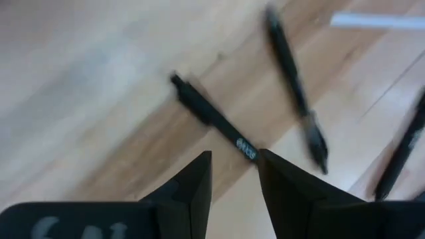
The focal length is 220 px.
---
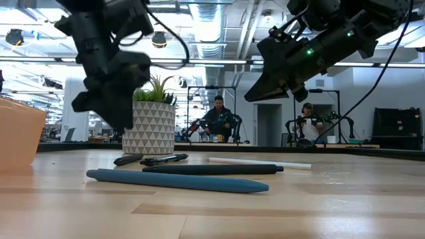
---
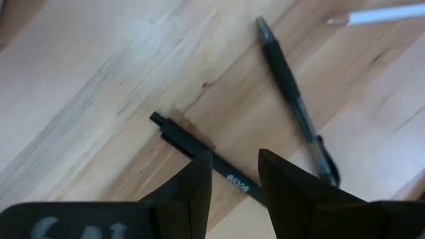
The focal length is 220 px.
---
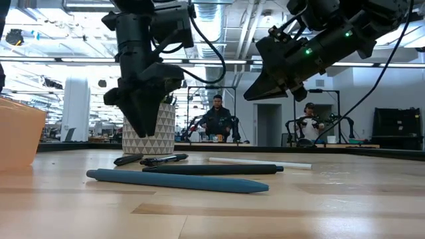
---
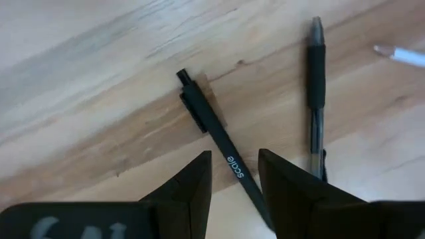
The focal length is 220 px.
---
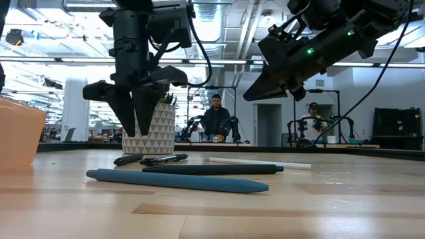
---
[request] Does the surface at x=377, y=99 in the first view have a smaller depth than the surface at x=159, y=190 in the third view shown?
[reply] no
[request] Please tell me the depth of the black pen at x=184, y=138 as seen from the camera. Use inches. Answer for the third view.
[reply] roughly 5.5 inches
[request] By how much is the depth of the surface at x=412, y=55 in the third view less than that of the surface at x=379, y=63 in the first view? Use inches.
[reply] 2.0 inches
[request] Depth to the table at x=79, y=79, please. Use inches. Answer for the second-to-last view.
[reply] roughly 5.2 inches
